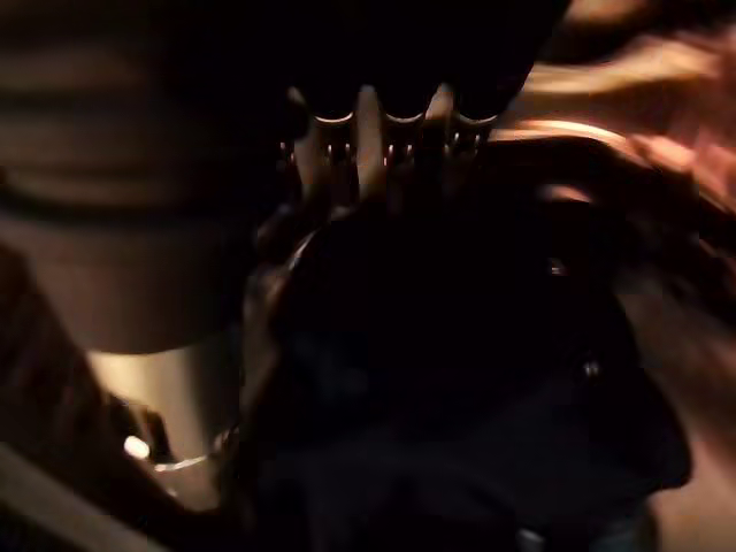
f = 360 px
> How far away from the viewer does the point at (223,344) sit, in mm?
70 mm
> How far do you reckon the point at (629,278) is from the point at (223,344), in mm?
139 mm
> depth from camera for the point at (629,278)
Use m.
0.131 m
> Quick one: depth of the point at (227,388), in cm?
7.5 cm
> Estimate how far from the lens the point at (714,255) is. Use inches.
4.6 in
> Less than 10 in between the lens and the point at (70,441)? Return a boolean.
true
